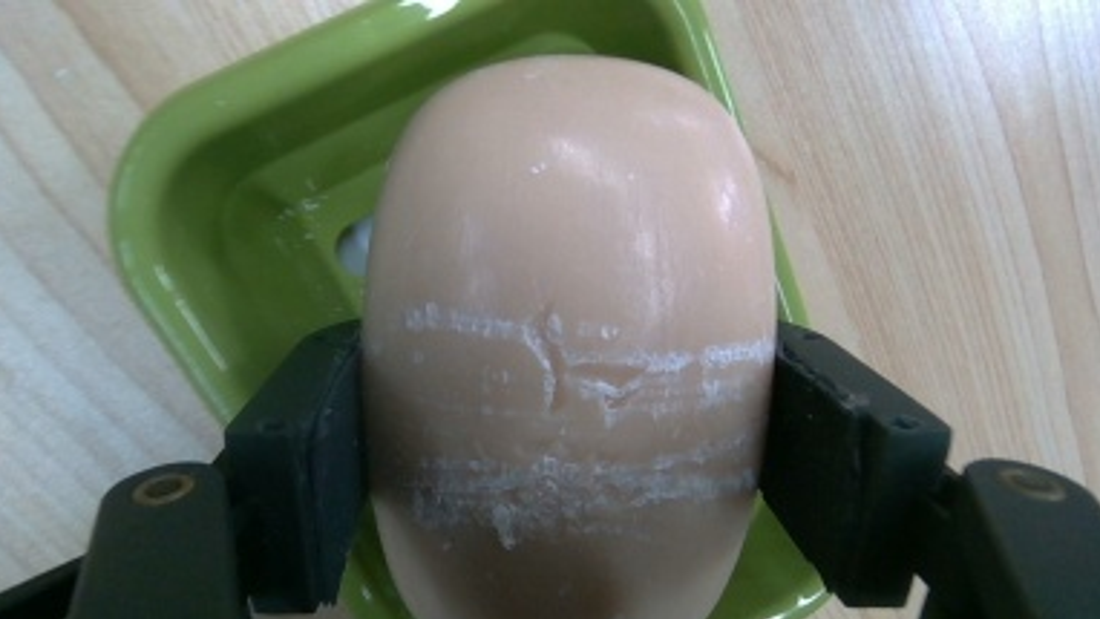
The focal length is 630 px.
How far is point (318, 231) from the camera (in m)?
0.102
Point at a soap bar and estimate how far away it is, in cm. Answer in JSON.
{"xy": [568, 358], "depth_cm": 7.1}
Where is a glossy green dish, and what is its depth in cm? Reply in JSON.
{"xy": [203, 185], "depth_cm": 9.2}
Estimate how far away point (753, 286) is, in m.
0.077
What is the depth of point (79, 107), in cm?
10.9
